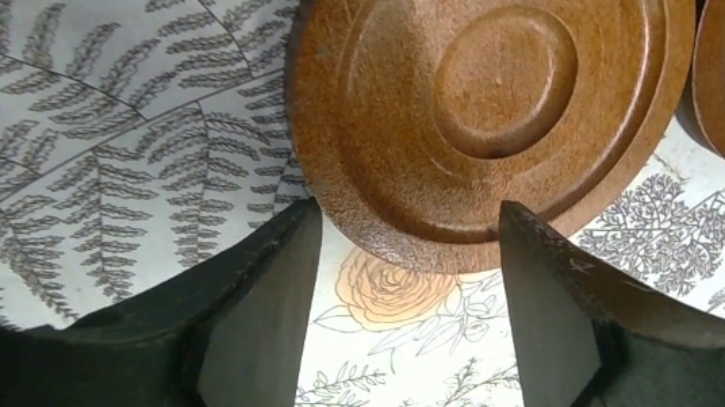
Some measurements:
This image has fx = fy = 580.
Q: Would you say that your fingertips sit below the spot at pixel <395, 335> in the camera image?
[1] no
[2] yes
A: 1
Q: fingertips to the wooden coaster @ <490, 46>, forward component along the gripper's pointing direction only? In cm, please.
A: 2.7 cm
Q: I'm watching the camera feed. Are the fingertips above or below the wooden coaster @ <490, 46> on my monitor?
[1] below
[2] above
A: 1
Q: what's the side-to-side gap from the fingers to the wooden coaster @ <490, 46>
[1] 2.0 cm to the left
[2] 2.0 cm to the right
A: 2
